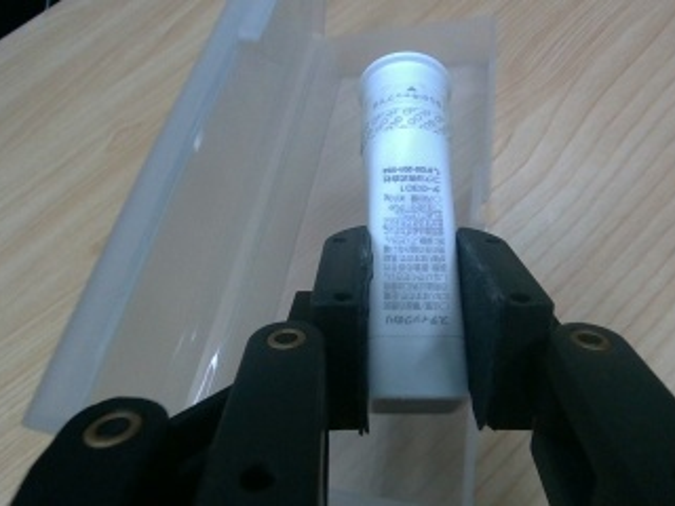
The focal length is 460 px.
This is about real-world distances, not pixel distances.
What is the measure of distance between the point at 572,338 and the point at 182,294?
0.071m

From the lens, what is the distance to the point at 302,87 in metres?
0.182

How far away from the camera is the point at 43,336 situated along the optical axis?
0.186 metres

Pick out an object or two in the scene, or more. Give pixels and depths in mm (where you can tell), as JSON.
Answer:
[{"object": "white cylindrical tube", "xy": [408, 199], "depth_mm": 104}, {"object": "clear plastic box", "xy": [228, 211]}]

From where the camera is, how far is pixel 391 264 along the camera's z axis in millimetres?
98

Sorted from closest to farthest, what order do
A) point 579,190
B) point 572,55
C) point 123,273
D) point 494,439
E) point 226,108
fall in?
point 123,273 → point 226,108 → point 494,439 → point 579,190 → point 572,55

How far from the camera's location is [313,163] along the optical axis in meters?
0.184

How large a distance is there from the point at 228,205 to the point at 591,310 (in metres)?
0.103

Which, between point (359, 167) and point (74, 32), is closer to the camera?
point (359, 167)

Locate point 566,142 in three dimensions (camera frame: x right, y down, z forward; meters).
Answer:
(0.081, -0.039, 0.155)

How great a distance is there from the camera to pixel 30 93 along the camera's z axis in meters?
0.289

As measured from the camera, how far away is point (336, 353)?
79mm

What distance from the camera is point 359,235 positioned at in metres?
0.100

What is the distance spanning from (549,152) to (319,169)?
3.38 inches

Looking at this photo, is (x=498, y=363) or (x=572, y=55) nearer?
(x=498, y=363)

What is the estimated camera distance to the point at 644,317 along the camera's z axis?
0.120 m

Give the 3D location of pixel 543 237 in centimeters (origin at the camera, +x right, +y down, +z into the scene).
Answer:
(6.5, -0.5, 14.1)

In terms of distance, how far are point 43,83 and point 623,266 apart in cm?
32.8
